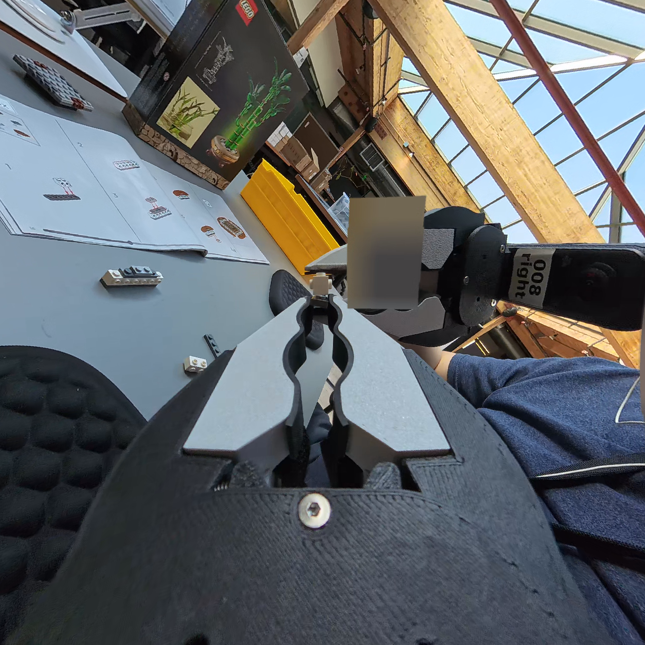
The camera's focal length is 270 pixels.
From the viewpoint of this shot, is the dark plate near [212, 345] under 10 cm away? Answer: no
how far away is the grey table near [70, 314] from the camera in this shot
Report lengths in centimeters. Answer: 18.2 cm
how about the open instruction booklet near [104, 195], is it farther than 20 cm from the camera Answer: yes
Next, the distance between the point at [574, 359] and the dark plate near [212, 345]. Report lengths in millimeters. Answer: 425 mm
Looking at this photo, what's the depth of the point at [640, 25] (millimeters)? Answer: 3895 mm
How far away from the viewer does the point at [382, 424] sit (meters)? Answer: 0.070 m
